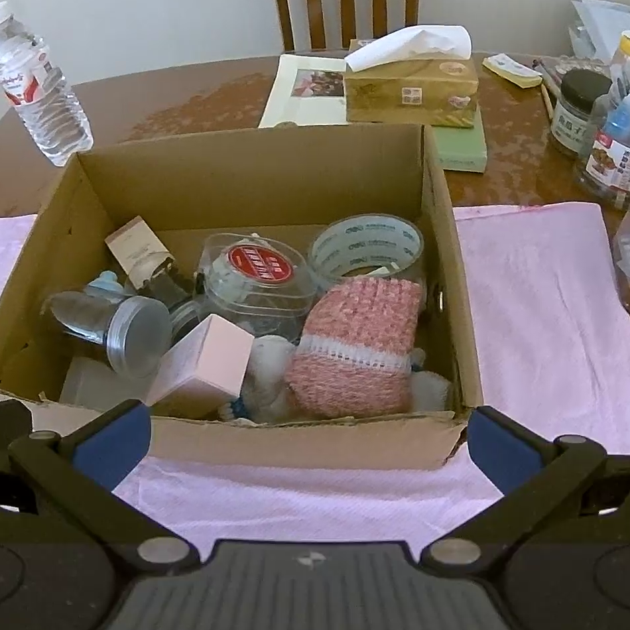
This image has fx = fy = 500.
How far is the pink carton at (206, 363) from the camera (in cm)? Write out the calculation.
Actual size ~ 5.1 cm
Edge pixels: (187, 404), (226, 320)
Apparent size = sqrt((226 - 187)**2 + (404 - 320)**2) = 93 px
Depth = focal length * actual size / apparent size = 500 * 5.1 / 93 = 27.4 cm
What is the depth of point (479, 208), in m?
0.427
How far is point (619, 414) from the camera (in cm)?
30.4
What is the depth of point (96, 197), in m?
0.407
